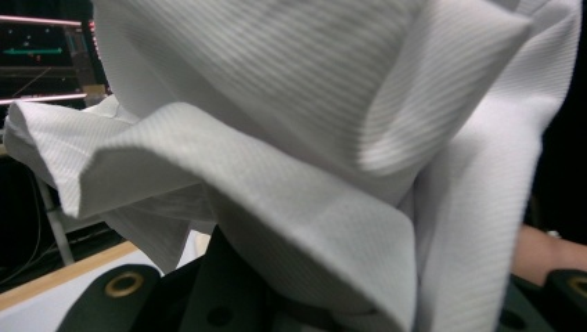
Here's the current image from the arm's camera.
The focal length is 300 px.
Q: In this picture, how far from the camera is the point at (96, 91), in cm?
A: roughly 113.1cm
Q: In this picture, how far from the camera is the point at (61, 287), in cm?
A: roughly 42.0cm
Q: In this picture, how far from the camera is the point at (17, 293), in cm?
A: roughly 42.4cm
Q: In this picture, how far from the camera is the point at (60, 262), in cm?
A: roughly 144.9cm
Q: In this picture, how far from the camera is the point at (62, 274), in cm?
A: roughly 45.8cm
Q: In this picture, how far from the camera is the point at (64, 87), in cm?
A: roughly 131.5cm
